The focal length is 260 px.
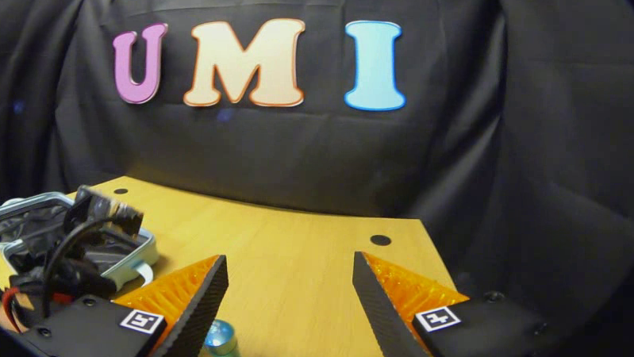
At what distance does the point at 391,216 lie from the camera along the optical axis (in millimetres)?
852

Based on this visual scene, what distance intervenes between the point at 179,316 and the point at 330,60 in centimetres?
77.8

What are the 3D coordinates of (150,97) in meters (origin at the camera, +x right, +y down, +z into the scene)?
(-0.586, -0.306, 0.710)

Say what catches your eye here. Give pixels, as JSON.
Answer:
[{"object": "suitcase", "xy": [31, 225]}, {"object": "bottle", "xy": [222, 343]}]

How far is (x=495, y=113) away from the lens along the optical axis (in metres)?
0.710

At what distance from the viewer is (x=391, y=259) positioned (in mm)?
592

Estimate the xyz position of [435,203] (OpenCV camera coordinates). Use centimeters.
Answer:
(42.1, 11.2, 83.5)

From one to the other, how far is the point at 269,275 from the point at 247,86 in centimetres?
61.4

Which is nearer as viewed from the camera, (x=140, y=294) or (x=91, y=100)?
(x=140, y=294)

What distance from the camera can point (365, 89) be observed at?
2.333 feet

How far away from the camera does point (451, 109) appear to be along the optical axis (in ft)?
2.343

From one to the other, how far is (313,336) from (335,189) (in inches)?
21.16

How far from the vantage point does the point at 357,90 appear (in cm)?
71.4

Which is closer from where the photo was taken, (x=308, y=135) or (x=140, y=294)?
(x=140, y=294)

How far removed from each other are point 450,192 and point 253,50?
86.0 centimetres

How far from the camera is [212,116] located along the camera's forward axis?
29.40 inches

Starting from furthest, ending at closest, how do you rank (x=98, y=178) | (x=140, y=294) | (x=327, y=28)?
(x=98, y=178), (x=327, y=28), (x=140, y=294)

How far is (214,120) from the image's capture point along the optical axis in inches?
29.56
